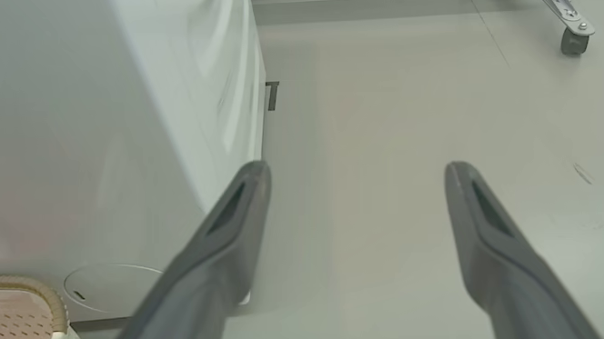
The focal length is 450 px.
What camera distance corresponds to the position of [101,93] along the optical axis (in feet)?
0.86

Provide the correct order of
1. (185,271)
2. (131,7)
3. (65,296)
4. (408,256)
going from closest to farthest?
(185,271) < (131,7) < (65,296) < (408,256)

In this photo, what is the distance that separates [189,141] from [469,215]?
26.1cm

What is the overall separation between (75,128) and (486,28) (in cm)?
78.0

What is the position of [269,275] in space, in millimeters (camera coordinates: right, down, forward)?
(-36, 119, 522)

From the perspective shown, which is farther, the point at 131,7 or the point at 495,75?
the point at 495,75

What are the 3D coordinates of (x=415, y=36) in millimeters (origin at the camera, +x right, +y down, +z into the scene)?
(217, -255, 831)

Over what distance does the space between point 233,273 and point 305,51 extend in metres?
0.78

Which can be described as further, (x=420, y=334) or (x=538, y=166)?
(x=538, y=166)

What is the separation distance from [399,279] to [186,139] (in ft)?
1.00

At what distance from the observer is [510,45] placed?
0.79 metres

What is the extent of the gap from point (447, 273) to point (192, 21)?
1.221ft

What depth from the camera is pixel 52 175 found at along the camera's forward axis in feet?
1.02

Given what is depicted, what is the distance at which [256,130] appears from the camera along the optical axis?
61.3 centimetres

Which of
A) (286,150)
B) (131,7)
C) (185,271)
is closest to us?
(185,271)

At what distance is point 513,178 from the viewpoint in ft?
1.92

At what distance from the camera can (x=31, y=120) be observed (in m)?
0.28

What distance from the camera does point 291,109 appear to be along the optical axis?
0.72 meters

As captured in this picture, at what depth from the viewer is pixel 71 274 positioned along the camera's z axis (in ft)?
1.34

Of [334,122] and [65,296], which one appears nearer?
[65,296]

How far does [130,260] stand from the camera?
1.303 ft

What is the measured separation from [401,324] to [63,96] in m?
0.37

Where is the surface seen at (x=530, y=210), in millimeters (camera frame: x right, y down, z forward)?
(287, 52, 548)
